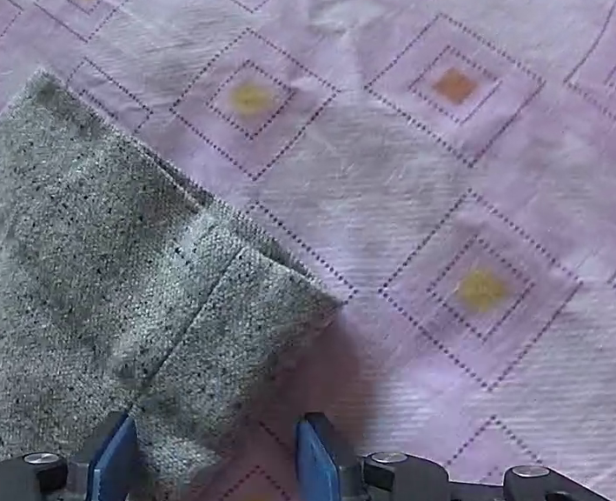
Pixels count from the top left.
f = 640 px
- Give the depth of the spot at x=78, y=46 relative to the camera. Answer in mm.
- roughly 211 millimeters
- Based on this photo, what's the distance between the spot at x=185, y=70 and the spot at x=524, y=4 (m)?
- roughly 0.109 meters
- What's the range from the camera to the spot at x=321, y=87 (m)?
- roughly 0.186 meters
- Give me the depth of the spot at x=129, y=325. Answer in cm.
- roughly 14.7 centimeters
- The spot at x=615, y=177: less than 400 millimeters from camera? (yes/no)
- yes
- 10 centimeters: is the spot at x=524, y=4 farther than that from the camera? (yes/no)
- yes
